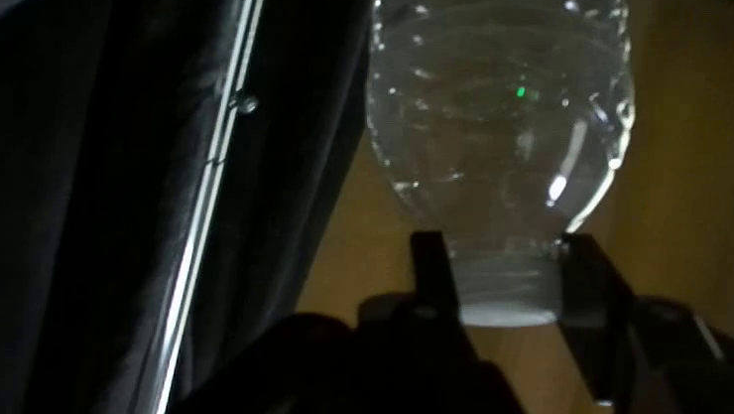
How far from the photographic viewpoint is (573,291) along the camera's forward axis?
0.504 feet

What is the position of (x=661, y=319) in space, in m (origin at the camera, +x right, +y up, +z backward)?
(0.050, -0.019, -0.125)

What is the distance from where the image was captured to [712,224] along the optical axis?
91.4 cm

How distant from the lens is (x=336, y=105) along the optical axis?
0.34 m

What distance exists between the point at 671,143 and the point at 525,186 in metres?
0.85

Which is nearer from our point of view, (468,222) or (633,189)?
(468,222)

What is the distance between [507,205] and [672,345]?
1.96 inches

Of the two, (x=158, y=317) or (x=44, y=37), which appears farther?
(x=158, y=317)

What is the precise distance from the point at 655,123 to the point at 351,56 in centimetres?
69.1

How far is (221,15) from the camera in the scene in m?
0.30

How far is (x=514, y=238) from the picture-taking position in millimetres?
159

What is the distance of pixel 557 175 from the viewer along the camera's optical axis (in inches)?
6.20

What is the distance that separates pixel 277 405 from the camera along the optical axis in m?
0.10

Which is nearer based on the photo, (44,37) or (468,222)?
(468,222)

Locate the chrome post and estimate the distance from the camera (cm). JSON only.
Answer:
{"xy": [203, 211], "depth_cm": 33.1}

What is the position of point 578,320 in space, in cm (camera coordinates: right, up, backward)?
(4.4, -2.4, -15.2)

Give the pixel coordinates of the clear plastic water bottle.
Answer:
[501, 58]

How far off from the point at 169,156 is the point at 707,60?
2.683 ft

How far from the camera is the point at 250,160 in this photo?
339 mm
